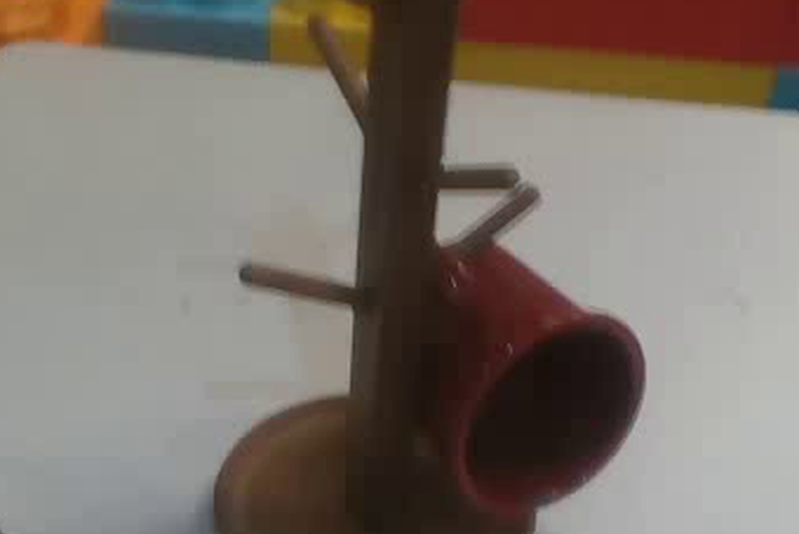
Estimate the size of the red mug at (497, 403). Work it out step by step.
Physical size ≈ 8.9 cm
Endpoints: (453, 477), (563, 296)
Size in the image = √((563 - 453)² + (477 - 296)²) = 212 px
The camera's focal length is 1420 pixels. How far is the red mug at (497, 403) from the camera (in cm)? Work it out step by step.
Distance from the camera = focal length · physical size / size in the image = 1420 · 8.9 / 212 = 59.6 cm
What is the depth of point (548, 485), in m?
0.637
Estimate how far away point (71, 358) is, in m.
0.746
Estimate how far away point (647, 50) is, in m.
1.289
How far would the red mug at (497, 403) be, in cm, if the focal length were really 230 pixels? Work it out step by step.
Distance from the camera = focal length · physical size / size in the image = 230 · 8.9 / 212 = 9.7 cm
